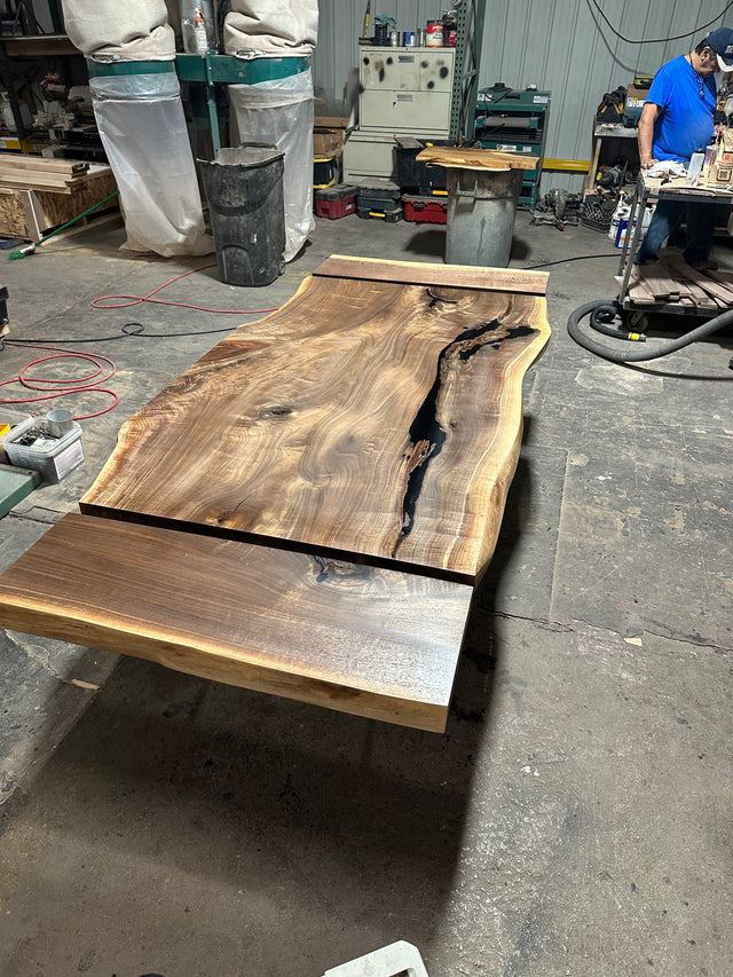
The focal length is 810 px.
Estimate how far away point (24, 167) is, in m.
5.270
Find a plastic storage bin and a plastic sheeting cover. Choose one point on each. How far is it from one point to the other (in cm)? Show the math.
Plastic storage bin: pixel (246, 212), depth: about 444.3 cm
Plastic sheeting cover: pixel (289, 135), depth: about 487.0 cm
Gap in the image plane: about 63.5 cm
Depth gap = 487.0 - 444.3 = 42.7 cm
Total distance = sqrt(gap in the image plane^2 + depth gap^2) = sqrt(63.5^2 + 42.7^2) = 76.5 cm
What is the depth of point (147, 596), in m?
1.805
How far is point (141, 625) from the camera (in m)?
1.761
